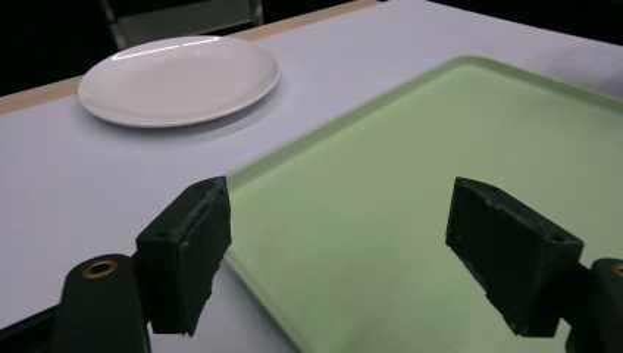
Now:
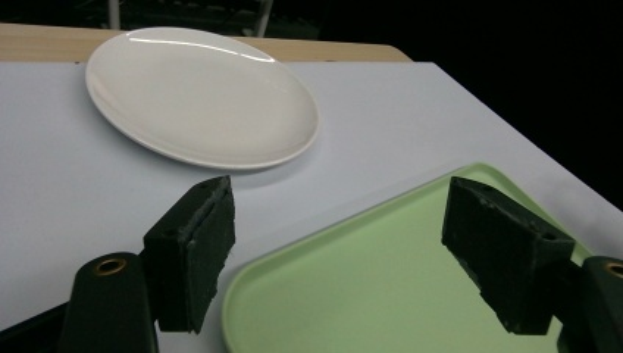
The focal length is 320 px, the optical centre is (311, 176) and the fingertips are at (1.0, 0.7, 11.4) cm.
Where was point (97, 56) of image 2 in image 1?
[86, 79]
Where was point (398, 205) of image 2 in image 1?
[370, 109]
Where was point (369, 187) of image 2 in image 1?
[342, 106]
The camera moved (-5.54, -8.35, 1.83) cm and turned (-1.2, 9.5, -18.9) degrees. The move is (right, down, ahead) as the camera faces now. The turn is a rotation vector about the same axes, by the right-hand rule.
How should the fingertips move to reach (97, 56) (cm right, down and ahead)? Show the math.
In image 1: (86, 79)
Lens distortion: small
Without the rotation = (86, 79) rotated by (1.2, -9.5, 18.9) degrees = (48, -29)
Shift in y = -29 - 56 = -85 px
Pixels from centre = -29 - 176 = -205 px
Depth = (focal length * move down - pixels from centre * move ahead) / shift = (320 * (-8.35) - (-205) * 1.83) / (-85) = (-2672 - (-375.15)) / (-85) = -2296.85 / (-85) = 27.0 cm
Right of the camera: about -18.2 cm
Down from the camera: about -10.3 cm
From the fingertips = (right, down, depth) - fingertips = (-18.2, -10.3, 27.0) - (1.0, 0.7, 11.4) = (-19.2, -11.0, 15.6) cm
Would the fingertips close on that exact spot? no
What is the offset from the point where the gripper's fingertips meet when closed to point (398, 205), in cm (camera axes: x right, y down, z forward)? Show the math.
In image 1: (370, 109)
Lens distortion: small
Without the rotation = (370, 109) rotated by (1.2, -9.5, 18.9) degrees = (337, 117)
Shift in y = 117 - 205 = -88 px
Pixels from centre = 117 - 176 = -59 px
Depth = (focal length * move down - pixels from centre * move ahead) / shift = (320 * (-8.35) - (-59) * 1.83) / (-88) = (-2672 - (-107.97)) / (-88) = -2564.03 / (-88) = 29.1 cm
Right of the camera = (x - centre x) * depth / focal length = (398 - 311) * 29.1 / 320 = 7.9 cm
Down from the camera = (y - centre y) * depth / focal length = (205 - 176) * 29.1 / 320 = 2.6 cm
From the fingertips = (right, down, depth) - fingertips = (7.9, 2.6, 29.1) - (1.0, 0.7, 11.4) = (6.9, 1.9, 17.7) cm
Would the fingertips close on that exact spot? no
